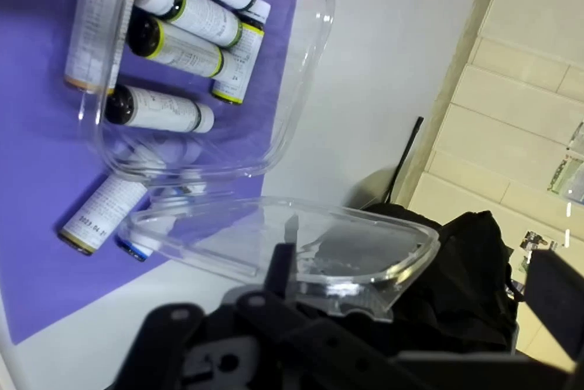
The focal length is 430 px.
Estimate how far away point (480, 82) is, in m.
4.084
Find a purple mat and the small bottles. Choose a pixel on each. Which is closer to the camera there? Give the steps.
Purple mat: at (21, 194), depth: about 24.4 cm
Small bottles: at (168, 111), depth: about 27.5 cm
Comparison: 24.4 < 27.5
Closer: purple mat
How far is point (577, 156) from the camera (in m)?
3.991
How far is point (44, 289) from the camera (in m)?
0.288
